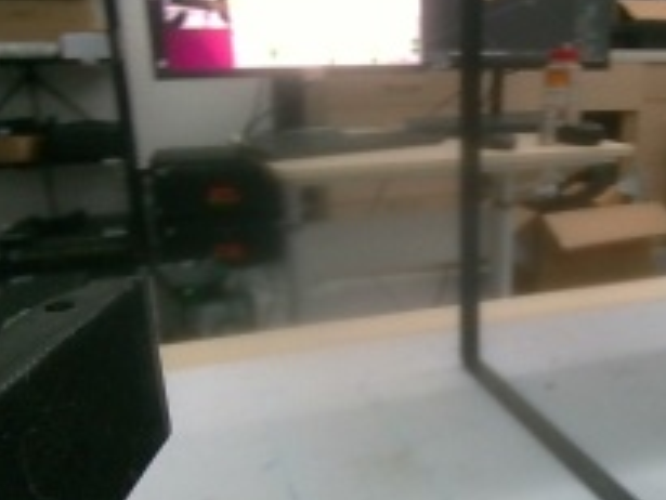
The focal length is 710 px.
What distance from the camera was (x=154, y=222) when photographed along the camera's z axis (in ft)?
8.606

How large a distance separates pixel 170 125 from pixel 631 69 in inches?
73.29

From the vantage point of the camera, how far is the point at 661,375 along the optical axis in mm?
358

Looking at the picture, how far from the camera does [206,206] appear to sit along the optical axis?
263.8cm

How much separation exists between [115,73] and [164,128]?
0.314 metres

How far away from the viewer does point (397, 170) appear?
1.341m

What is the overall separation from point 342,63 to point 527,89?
3.930 feet

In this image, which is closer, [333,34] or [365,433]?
[365,433]

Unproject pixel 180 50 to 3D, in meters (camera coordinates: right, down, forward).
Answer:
(-0.314, -0.421, 1.570)

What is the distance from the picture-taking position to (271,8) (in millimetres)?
1589

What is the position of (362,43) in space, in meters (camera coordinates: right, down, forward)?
(0.073, -0.473, 1.646)

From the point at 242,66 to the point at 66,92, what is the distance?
5.424 feet

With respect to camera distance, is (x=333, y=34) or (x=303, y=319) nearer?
(x=333, y=34)

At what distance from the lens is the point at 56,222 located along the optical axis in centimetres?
292.9

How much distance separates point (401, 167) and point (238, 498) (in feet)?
3.603

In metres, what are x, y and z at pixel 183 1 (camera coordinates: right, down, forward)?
(-0.303, -0.518, 1.552)

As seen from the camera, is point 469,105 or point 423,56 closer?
point 469,105

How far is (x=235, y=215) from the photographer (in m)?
2.651

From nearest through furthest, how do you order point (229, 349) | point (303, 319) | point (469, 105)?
point (469, 105) → point (229, 349) → point (303, 319)

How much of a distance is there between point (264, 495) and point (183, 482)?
1.45 inches

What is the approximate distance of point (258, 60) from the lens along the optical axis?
1.609 meters

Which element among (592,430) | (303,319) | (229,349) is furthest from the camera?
(303,319)

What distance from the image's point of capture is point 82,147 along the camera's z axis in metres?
2.797
